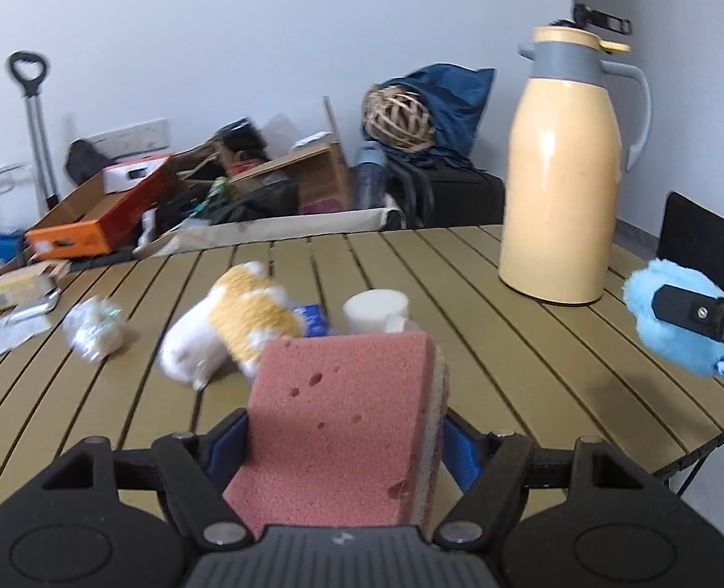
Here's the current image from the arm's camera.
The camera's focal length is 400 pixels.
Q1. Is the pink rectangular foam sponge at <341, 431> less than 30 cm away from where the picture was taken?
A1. yes

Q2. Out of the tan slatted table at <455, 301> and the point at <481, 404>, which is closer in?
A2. the point at <481, 404>

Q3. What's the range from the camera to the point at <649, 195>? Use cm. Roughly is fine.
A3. 195 cm

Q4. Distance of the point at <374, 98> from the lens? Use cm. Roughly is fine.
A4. 101 cm

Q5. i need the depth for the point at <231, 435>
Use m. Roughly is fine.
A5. 0.11 m

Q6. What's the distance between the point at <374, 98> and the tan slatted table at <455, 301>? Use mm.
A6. 794 mm

